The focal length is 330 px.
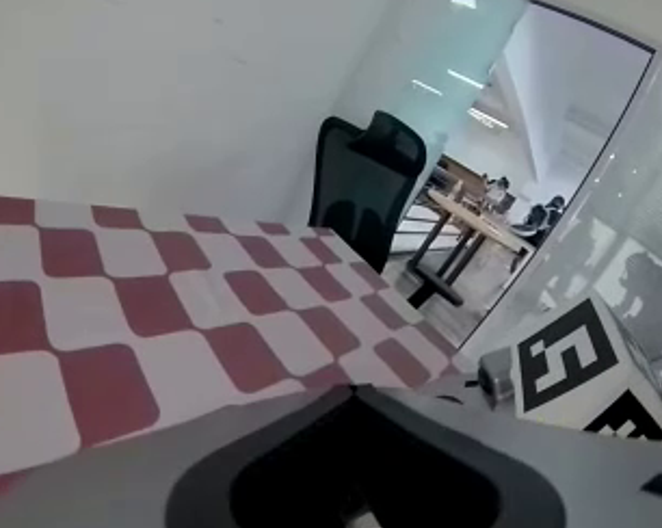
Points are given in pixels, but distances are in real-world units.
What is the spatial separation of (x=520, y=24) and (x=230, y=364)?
2824 millimetres

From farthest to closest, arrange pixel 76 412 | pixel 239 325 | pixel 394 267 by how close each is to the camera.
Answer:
pixel 394 267, pixel 239 325, pixel 76 412

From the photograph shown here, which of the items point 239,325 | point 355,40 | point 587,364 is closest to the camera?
point 587,364

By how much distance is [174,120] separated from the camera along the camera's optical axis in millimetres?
883

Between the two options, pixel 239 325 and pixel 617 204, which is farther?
pixel 617 204

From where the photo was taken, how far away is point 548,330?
16.2 cm

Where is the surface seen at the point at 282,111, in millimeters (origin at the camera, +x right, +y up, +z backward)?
(-184, 557, -1111)

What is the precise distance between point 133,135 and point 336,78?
30.36 inches

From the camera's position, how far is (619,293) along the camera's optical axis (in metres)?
1.522

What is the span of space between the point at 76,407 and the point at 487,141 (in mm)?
3157

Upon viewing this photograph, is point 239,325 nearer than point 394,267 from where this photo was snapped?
Yes

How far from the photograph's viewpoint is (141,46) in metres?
0.682

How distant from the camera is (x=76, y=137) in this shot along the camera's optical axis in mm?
727

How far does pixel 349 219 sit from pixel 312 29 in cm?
70.2

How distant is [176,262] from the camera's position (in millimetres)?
393

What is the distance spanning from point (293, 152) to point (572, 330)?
126.2cm

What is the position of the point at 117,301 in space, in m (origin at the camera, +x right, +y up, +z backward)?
(-0.212, -0.042, -0.299)

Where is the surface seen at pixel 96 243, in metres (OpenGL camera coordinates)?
(-0.276, 0.018, -0.341)

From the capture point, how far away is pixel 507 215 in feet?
8.700

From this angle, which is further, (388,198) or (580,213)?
(580,213)

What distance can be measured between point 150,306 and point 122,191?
80.8 cm

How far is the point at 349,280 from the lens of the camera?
58.7 cm

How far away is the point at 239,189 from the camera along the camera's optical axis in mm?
1222
